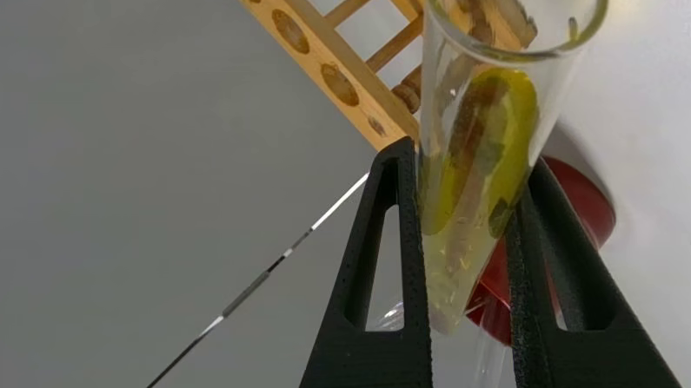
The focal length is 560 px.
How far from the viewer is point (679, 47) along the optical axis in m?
0.199

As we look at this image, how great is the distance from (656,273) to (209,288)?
12.09 inches

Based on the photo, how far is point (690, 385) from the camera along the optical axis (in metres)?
0.395

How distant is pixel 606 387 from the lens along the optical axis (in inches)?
2.72

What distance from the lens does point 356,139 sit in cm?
46.0

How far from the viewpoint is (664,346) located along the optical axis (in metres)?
0.381

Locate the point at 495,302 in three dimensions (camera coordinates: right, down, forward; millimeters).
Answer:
(93, 67, 337)

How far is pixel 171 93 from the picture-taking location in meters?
0.432

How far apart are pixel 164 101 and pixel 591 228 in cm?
31.2

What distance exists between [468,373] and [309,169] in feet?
0.705

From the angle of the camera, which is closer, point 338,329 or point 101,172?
point 338,329

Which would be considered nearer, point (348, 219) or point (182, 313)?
point (182, 313)

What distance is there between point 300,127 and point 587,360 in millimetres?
391

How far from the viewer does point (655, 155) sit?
0.249 metres

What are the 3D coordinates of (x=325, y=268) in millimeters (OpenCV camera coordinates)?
(-14, 58, 447)

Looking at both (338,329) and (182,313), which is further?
(182,313)

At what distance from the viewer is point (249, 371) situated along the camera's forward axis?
1.409ft

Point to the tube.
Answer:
[500, 121]
